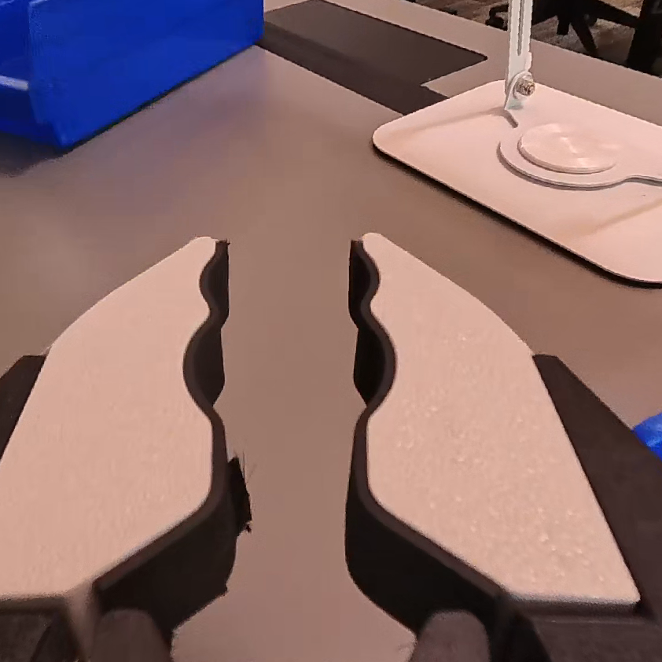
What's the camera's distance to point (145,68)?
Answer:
Roughly 470 mm.
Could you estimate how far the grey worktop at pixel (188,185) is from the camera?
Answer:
Roughly 408 mm.
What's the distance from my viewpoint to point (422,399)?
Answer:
Roughly 89 mm.
